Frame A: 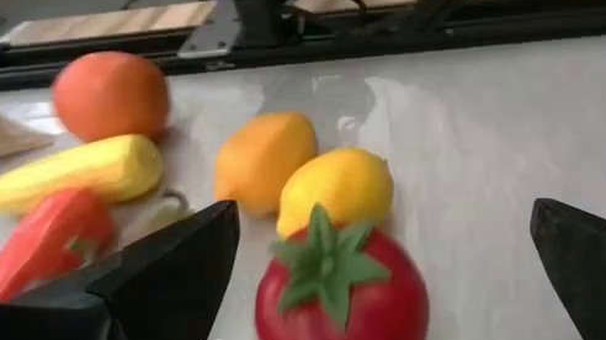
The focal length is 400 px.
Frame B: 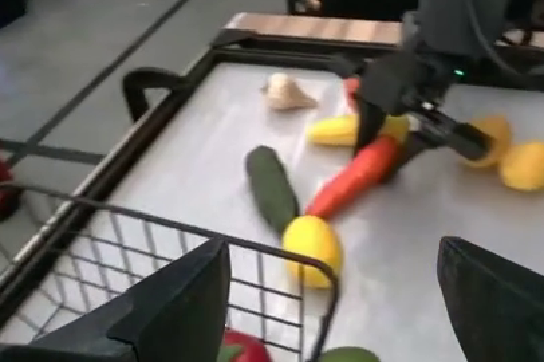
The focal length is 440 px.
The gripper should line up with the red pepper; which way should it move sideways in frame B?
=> Right
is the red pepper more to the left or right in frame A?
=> Left
